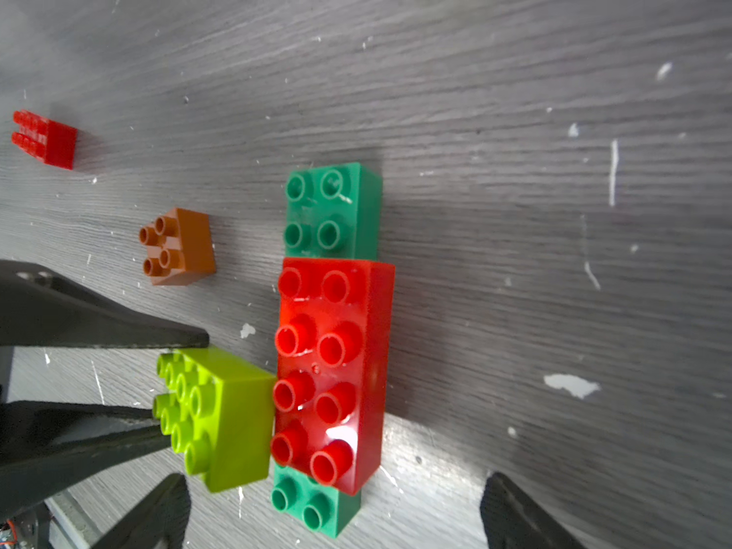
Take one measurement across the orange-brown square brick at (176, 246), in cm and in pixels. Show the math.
Actual size ≈ 3.9 cm
Edges: (146, 251), (212, 241)
Size in the image = √((212 − 146)² + (251 − 241)²) = 67 px
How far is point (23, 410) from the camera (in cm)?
13.8
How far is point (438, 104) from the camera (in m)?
0.12
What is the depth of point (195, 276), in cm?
18.6
